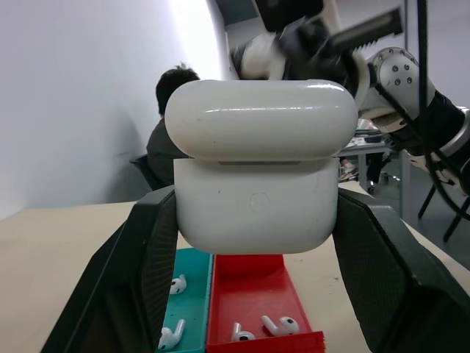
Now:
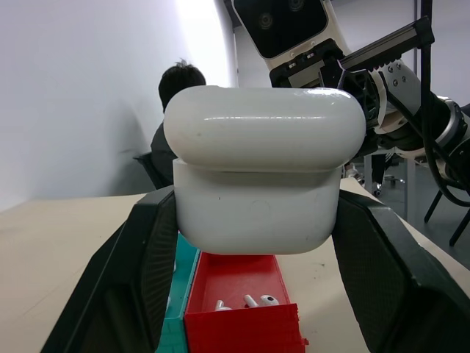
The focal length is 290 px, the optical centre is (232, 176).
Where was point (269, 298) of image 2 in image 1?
[288, 320]
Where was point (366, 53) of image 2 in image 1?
moved
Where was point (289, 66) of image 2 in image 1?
moved
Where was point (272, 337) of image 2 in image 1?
out of view
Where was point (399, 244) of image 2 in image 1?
on the gripper
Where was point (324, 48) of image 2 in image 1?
moved
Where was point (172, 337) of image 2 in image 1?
out of view
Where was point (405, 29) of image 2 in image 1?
moved
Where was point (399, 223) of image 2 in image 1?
on the gripper
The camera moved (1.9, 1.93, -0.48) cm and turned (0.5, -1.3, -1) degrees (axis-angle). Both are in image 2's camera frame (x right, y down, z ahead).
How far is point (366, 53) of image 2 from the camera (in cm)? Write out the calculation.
Same point in image 1: it moved, so can't triangulate
Depth by eye ≈ 14.7 cm
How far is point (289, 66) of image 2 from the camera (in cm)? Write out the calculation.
Same point in image 1: it moved, so can't triangulate
Depth by eye ≈ 16.5 cm
